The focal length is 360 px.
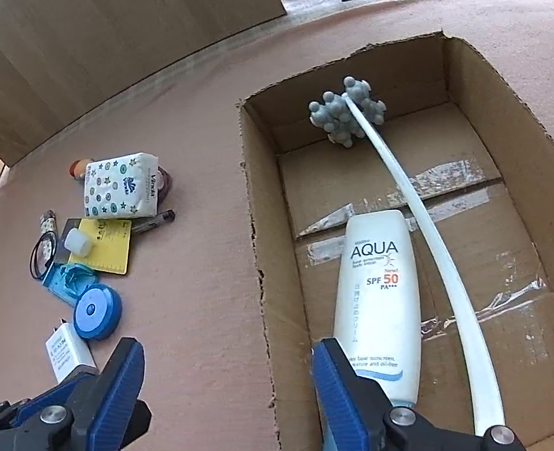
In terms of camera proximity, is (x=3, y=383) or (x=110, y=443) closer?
(x=110, y=443)

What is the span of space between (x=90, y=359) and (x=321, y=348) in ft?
0.749

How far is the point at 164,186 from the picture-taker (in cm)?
31.6

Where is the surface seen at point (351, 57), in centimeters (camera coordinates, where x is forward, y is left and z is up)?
(22.3, -5.4, 11.5)

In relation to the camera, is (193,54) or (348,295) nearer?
(348,295)

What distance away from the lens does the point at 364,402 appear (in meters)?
0.082

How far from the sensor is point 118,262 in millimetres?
290

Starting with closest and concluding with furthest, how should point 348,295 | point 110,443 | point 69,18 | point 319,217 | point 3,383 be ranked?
point 110,443 < point 348,295 < point 319,217 < point 3,383 < point 69,18

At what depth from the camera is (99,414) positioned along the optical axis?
0.225ft

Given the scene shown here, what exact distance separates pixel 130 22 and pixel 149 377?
0.426 metres

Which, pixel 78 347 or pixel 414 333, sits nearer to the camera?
pixel 414 333

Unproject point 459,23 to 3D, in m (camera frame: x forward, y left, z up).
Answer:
(0.298, -0.199, 0.213)

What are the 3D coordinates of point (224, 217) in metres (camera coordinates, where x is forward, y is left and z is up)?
(0.279, 0.041, 0.006)

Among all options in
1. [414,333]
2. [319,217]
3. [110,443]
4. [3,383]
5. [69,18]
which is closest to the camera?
[110,443]

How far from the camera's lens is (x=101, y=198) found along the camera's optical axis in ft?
0.953

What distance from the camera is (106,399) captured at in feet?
0.246

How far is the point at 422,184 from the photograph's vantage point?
0.227 metres

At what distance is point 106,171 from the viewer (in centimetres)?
29.0

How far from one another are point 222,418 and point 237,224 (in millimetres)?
142

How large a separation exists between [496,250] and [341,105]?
0.134 metres

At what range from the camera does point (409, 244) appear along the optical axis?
0.193 meters

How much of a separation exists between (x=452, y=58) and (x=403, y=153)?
0.272 feet

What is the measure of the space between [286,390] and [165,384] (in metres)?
0.120
